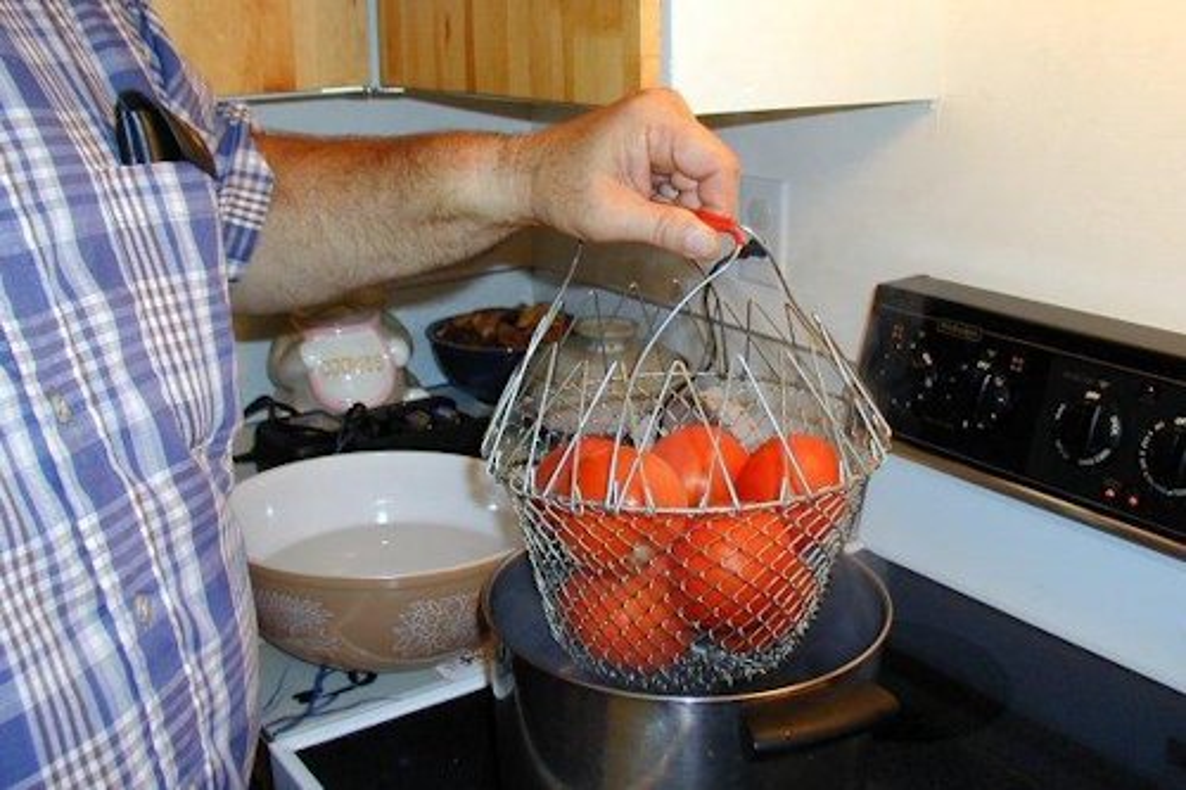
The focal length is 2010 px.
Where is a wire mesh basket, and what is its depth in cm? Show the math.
Position in the image: (684, 473)
Edge pixels: (660, 691), (736, 226)
Size in the image = sqrt((736 - 660)^2 + (691 - 226)^2) = 471 px
True size: about 27.4 cm
Depth = focal length * true size / size in the image = 2010 * 27.4 / 471 = 116.9 cm
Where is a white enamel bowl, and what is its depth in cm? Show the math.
Position in the image: (373, 556)
Edge pixels: (250, 563), (520, 546)
Size in the image = sqrt((520 - 250)^2 + (563 - 546)^2) = 271 px
True size: about 21.3 cm
Depth = focal length * true size / size in the image = 2010 * 21.3 / 271 = 158.0 cm
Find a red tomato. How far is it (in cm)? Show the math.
Position in the image: (741, 577)
Edge pixels: (698, 523), (783, 632)
Size in the image = sqrt((783 - 698)^2 + (632 - 523)^2) = 138 px
True size: about 7.7 cm
Depth = focal length * true size / size in the image = 2010 * 7.7 / 138 = 112.2 cm
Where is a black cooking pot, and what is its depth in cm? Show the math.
Position in the image: (689, 729)
Edge pixels: (499, 710), (893, 701)
Size in the image = sqrt((893 - 499)^2 + (710 - 701)^2) = 394 px
True size: about 21.8 cm
Depth = focal length * true size / size in the image = 2010 * 21.8 / 394 = 111.2 cm
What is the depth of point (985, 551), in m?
1.52
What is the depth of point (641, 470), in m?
1.13
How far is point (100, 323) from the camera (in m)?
1.18
